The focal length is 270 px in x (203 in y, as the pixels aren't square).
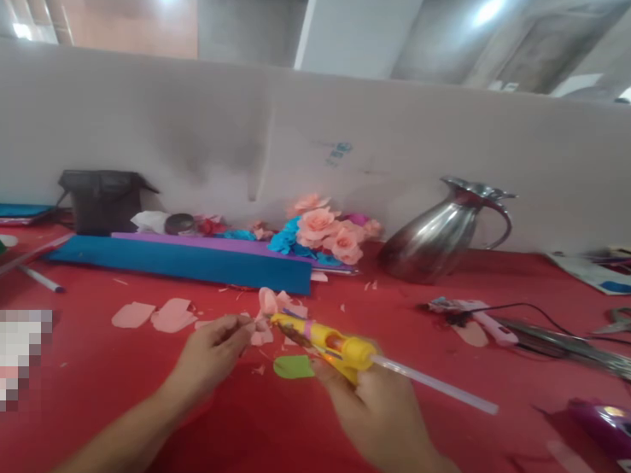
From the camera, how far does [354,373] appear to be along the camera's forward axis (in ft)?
0.749

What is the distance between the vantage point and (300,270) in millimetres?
496

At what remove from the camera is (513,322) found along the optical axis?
568 millimetres

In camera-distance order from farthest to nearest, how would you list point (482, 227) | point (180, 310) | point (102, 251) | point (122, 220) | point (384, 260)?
1. point (482, 227)
2. point (384, 260)
3. point (122, 220)
4. point (102, 251)
5. point (180, 310)

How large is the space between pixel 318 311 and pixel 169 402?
296 mm

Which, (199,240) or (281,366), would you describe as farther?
(199,240)

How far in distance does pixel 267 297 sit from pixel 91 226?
1.536 feet

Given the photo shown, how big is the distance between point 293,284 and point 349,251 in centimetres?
12.9

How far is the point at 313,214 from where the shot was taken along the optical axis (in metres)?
0.545

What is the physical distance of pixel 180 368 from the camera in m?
0.215

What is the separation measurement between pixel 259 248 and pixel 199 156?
272 millimetres

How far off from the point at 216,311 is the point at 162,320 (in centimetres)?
8.3

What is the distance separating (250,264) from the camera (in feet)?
1.545

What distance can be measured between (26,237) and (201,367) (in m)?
0.563

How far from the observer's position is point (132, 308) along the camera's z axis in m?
0.348

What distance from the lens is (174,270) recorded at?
0.440 metres

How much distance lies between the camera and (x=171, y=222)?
22.23 inches

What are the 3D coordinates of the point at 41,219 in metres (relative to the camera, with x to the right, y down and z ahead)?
(-0.612, -0.057, 0.487)

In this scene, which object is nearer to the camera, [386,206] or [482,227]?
[386,206]

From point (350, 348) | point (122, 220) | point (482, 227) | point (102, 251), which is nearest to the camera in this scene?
point (350, 348)

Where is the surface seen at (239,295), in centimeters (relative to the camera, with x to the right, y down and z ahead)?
(-12.9, 13.6, 43.9)

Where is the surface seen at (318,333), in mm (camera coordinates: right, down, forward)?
(2, 110, 228)
